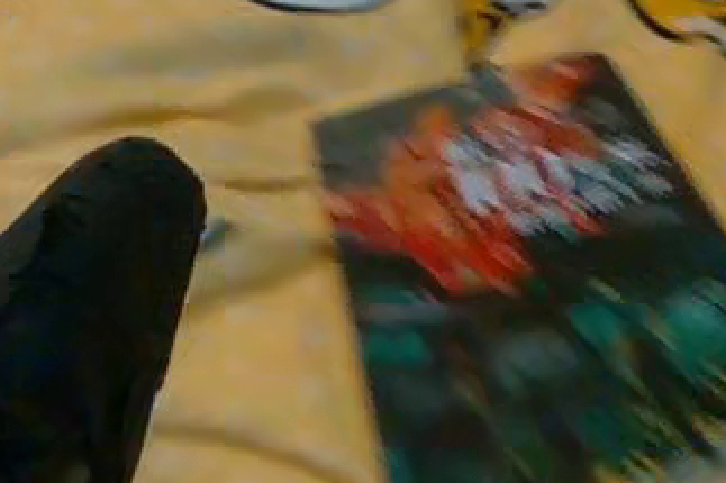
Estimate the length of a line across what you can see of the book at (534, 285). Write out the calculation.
True size ≈ 13.3 cm
Edges: (360, 339), (719, 229)
Size in pixels = √((719 − 360)² + (339 − 229)²) = 375 px
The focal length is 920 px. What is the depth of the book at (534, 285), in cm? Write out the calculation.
Distance from the camera = focal length × true size ÷ size in pixels = 920 × 13.3 ÷ 375 = 32.6 cm
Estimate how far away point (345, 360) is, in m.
0.310
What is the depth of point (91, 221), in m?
0.081
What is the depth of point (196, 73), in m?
0.413
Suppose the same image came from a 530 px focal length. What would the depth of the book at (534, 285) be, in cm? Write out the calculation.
Distance from the camera = focal length × true size ÷ size in pixels = 530 × 13.3 ÷ 375 = 18.8 cm
